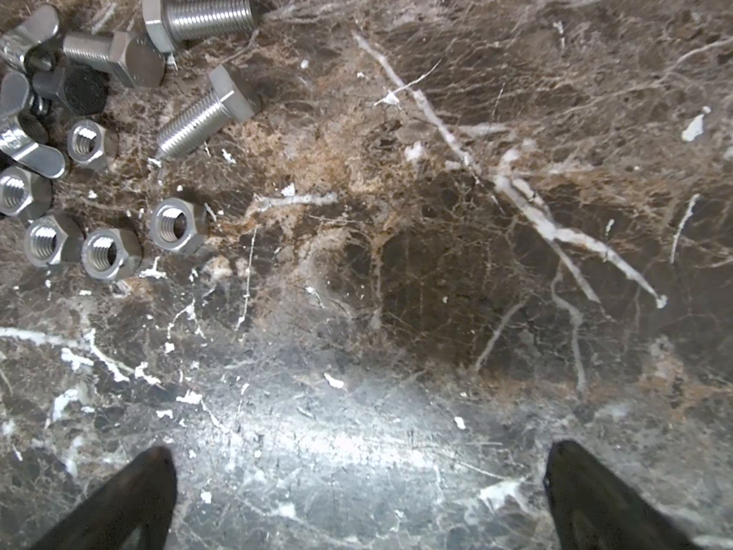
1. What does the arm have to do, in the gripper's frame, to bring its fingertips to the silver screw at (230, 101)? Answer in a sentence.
For the jaws to reach the silver screw at (230, 101), they need to travel 5.9cm left, 6.4cm up and 11.7cm forward.
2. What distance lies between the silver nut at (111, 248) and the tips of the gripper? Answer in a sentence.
The distance separating the silver nut at (111, 248) from the fingertips is 17.8cm.
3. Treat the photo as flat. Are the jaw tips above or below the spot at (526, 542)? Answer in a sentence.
The jaw tips appear above the spot at (526, 542) in the photo.
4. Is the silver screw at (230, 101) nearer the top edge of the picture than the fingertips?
Yes.
